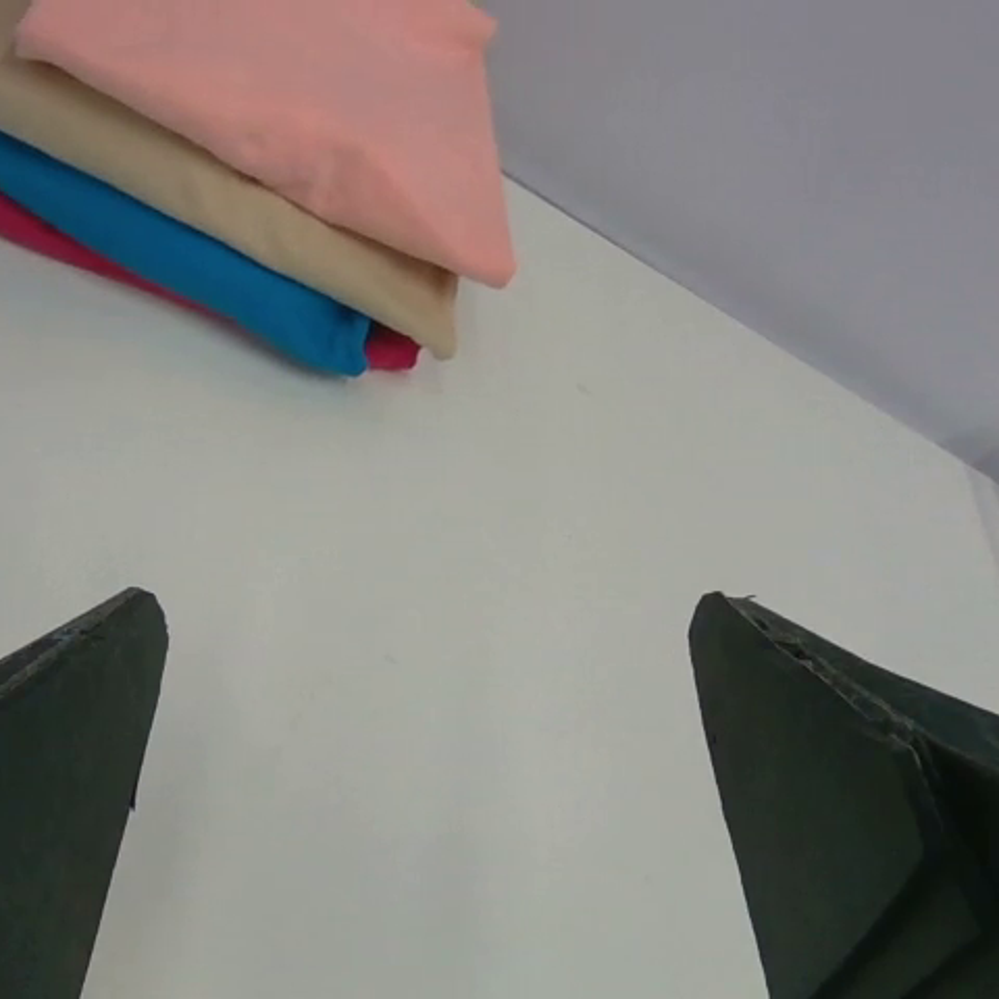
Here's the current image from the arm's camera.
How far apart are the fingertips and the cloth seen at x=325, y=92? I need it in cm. about 33.0 centimeters
